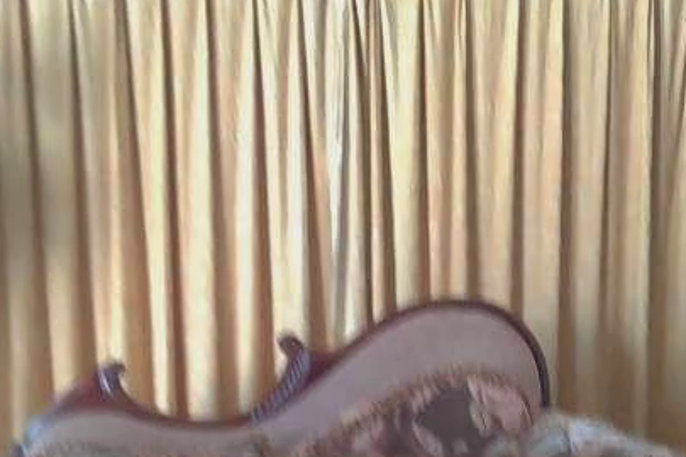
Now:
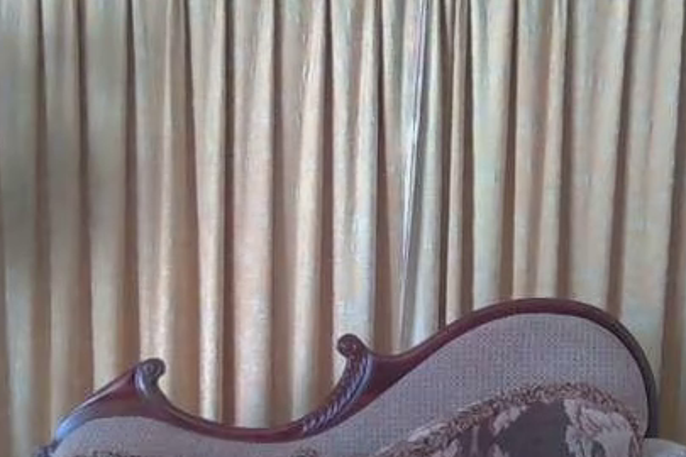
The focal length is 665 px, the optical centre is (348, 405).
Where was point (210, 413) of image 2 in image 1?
[166, 408]
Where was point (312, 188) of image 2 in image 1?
[249, 204]
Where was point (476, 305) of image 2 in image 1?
[399, 304]
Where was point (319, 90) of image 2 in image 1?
[252, 116]
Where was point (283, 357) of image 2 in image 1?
[230, 357]
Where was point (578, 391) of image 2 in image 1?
[480, 376]
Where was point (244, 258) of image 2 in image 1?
[190, 268]
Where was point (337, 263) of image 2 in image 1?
[275, 270]
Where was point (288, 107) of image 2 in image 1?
[225, 131]
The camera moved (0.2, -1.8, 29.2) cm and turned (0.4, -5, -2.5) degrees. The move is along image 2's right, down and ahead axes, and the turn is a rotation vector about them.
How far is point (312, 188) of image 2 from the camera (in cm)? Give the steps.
Match in image 1: (249, 204)
Lens distortion: small
With the camera's turn undone = (249, 204) rotated by (-0.4, 5, 2.5) degrees = (316, 208)
Parallax in y = 208 - 188 = 20 px
Pixels from centre = 208 - 405 = -197 px
Depth = (focal length * move down - pixels from centre * move ahead) / parallax = (665 * (-1.8) - (-197) * 29.2) / 20 = (-1197 - (-5752.4)) / 20 = 4555.4 / 20 = 227.8 cm
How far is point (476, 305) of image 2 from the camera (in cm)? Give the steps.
Match in image 1: (399, 304)
Lens distortion: small
With the camera's turn undone = (399, 304) rotated by (-0.4, 5, 2.5) degrees = (462, 311)
Parallax in x = 462 - 476 = -14 px
Pixels from centre = 462 - 348 = 114 px
Depth = (focal length * move right - pixels from centre * move ahead) / parallax = (665 * 0.2 - 114 * 29.2) / (-14) = (133 - 3328.8) / (-14) = -3195.8 / (-14) = 228.3 cm
